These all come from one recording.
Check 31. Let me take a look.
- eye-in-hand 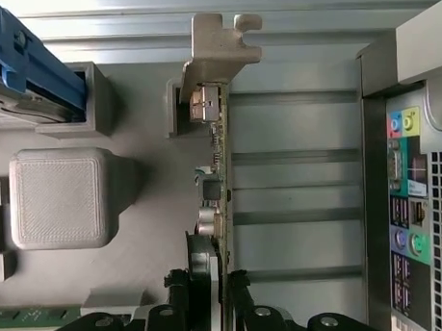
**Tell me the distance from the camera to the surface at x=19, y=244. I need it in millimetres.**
By my estimate, the surface at x=19, y=244 is 102 millimeters from the camera.

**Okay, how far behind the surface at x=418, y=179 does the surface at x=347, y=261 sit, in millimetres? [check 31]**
The surface at x=347, y=261 sits deeper in the scene than the surface at x=418, y=179, by 44 millimeters.

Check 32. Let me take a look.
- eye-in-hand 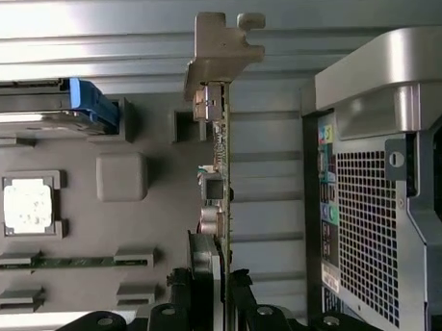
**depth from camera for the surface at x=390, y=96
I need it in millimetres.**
The camera is separated from the surface at x=390, y=96 by 231 millimeters.

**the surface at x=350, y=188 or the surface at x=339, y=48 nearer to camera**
Of the surface at x=350, y=188 and the surface at x=339, y=48, nearest the camera position is the surface at x=350, y=188.

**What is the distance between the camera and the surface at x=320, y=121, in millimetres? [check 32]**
The depth of the surface at x=320, y=121 is 357 millimeters.

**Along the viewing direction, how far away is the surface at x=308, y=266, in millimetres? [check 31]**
The scene depth at the surface at x=308, y=266 is 260 millimeters.

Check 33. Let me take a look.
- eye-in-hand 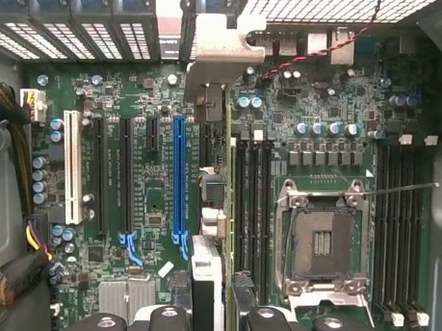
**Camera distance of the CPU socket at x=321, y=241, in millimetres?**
The estimated depth of the CPU socket at x=321, y=241 from the camera is 313 millimeters.

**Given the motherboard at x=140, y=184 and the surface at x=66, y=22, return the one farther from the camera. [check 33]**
Given the motherboard at x=140, y=184 and the surface at x=66, y=22, the farther one from the lens is the motherboard at x=140, y=184.

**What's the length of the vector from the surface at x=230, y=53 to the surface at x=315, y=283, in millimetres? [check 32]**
The surface at x=315, y=283 lies at a distance from the surface at x=230, y=53 of about 294 millimeters.

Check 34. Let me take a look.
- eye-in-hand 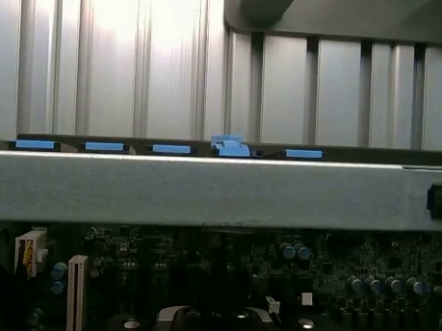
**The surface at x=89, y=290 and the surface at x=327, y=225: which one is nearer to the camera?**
Measured from the camera, the closer of the surface at x=89, y=290 and the surface at x=327, y=225 is the surface at x=327, y=225.

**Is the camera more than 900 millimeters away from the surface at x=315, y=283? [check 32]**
No

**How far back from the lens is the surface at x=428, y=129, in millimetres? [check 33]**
The surface at x=428, y=129 sits 320 millimeters from the camera.

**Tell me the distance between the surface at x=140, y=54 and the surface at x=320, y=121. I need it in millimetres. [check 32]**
The surface at x=320, y=121 lies at a distance from the surface at x=140, y=54 of about 183 millimeters.

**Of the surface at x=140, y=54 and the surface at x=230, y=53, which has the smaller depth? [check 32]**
Of the surface at x=140, y=54 and the surface at x=230, y=53, the camera is closer to the surface at x=230, y=53.

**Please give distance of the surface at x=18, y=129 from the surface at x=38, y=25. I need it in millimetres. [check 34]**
Going straight from the surface at x=18, y=129 to the surface at x=38, y=25 covers 72 millimeters.

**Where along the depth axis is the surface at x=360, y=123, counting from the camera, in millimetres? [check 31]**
Relative to the camera, the surface at x=360, y=123 sits at a depth of 256 millimeters.

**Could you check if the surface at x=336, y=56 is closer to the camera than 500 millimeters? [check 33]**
Yes

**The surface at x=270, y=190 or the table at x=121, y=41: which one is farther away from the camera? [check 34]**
Of the surface at x=270, y=190 and the table at x=121, y=41, the more remote from the camera is the table at x=121, y=41.

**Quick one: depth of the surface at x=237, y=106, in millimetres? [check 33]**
Measured from the camera, the surface at x=237, y=106 is 300 millimeters away.

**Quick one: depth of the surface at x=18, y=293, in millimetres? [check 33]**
The camera sees the surface at x=18, y=293 at a depth of 226 millimeters.

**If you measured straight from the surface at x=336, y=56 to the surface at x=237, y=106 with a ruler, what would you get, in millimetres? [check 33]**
The 3D distance between the surface at x=336, y=56 and the surface at x=237, y=106 comes to 79 millimeters.

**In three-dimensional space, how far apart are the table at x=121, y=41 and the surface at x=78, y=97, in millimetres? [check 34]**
The distance separating the table at x=121, y=41 and the surface at x=78, y=97 is roughly 49 millimeters.

